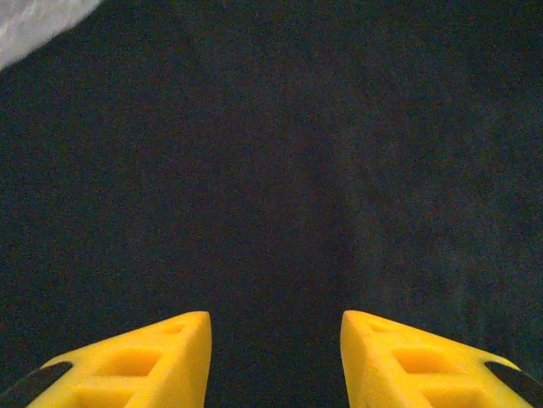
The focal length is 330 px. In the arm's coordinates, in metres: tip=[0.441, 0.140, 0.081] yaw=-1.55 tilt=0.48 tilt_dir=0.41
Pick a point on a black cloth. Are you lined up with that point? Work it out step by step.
Black cloth: at (280, 170)
Where the gripper would land: (300, 276)
Gap right in the picture ≈ -0.010 m
Gap up in the picture ≈ 0.048 m
Picture right, in the arm's axes = (cos(yaw), sin(yaw)) = (cos(-1.55), sin(-1.55)) = (0.021, -1.000)
Picture up, in the arm's axes = (-sin(yaw), cos(yaw)) = (1.000, 0.021)
Move = gap right × picture right + gap up × picture up = -0.010 × (0.021, -1.000) + 0.048 × (1.000, 0.021) = (0.048, 0.011) m
Target = tip + move = (0.441, 0.140) + (0.048, 0.011) = (0.489, 0.151) m
Distance to move = √(0.048² + 0.011²) = 0.049 m
Lined up (within 0.02 m)? 0.049 ≥ 0.02, so no
